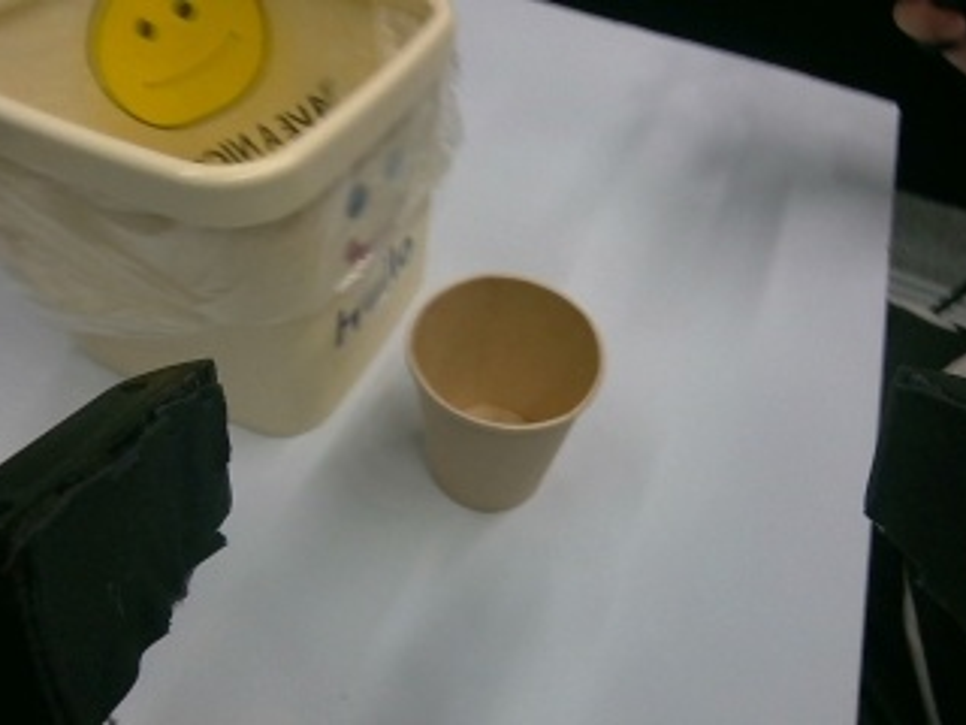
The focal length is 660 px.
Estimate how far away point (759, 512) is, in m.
0.299
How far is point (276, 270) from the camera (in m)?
0.217
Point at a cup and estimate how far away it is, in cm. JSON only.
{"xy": [505, 345], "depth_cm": 28.9}
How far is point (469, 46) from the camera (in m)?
0.546
